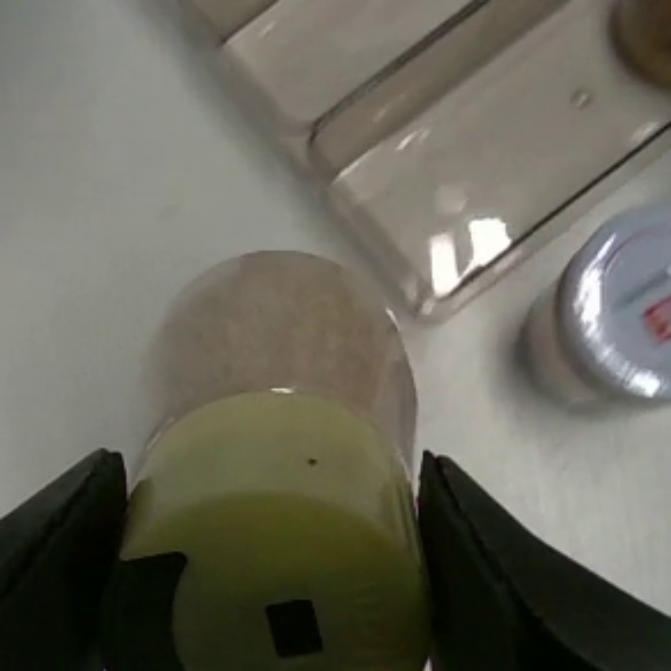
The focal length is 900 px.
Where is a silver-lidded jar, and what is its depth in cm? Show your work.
Pixel: (658, 315)
Edges: (642, 208), (654, 403)
Apparent size = sqrt((654 - 642)^2 + (403 - 208)^2) = 195 px
Actual size: about 5.9 cm
Distance = focal length * actual size / apparent size = 900 * 5.9 / 195 = 27.2 cm
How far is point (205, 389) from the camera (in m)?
0.146
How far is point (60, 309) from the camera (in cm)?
38.5
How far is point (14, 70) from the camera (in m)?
0.399
